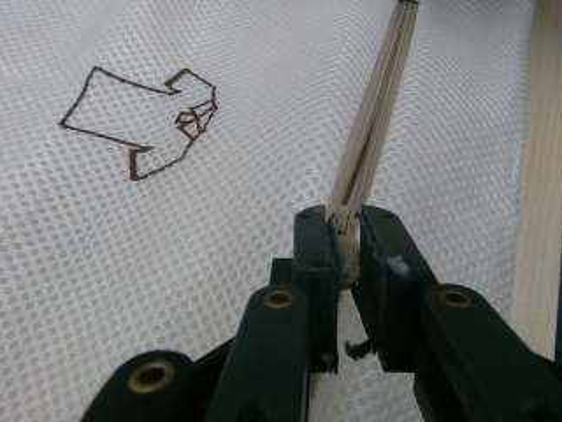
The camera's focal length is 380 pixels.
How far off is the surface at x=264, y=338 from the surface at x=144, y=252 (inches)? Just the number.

4.1

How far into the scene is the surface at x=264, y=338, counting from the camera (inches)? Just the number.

2.4

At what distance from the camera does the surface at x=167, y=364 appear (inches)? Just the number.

2.4

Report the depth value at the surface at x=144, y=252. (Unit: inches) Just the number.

6.0

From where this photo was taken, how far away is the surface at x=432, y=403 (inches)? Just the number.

2.6

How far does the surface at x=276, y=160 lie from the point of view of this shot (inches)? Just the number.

6.7

